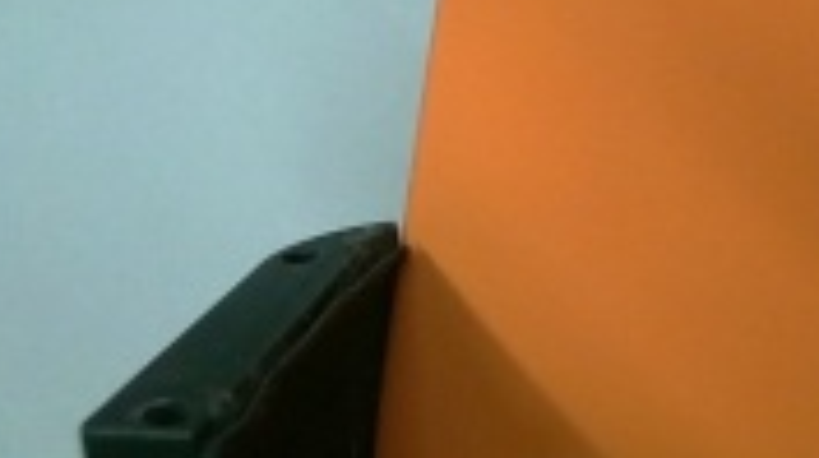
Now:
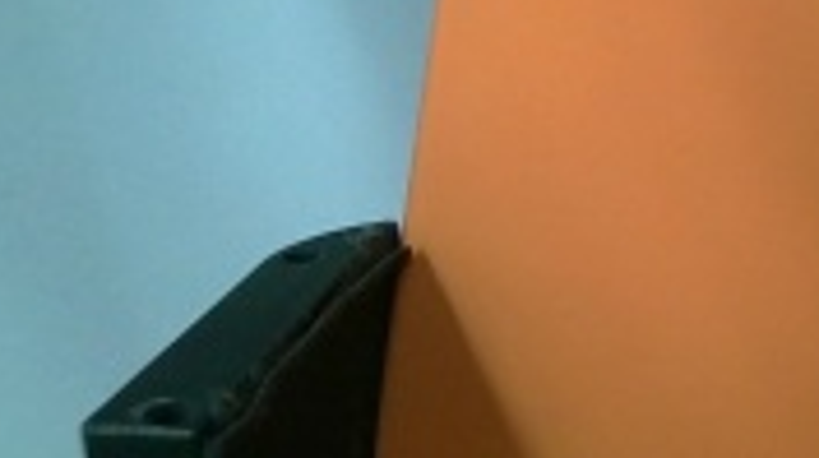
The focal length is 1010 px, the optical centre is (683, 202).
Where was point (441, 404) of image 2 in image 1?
moved
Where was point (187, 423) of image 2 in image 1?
on the gripper
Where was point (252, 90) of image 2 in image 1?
out of view
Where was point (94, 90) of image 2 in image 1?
out of view
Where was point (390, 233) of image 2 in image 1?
on the gripper
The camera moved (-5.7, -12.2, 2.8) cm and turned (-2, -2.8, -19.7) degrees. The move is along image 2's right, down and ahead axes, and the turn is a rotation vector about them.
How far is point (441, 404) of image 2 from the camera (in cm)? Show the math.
In image 1: it moved, so can't triangulate
Depth by eye ≈ 8.0 cm
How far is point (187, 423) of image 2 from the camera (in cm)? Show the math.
In image 1: it moves with the camera, so can't triangulate
Depth by eye ≈ 5.9 cm
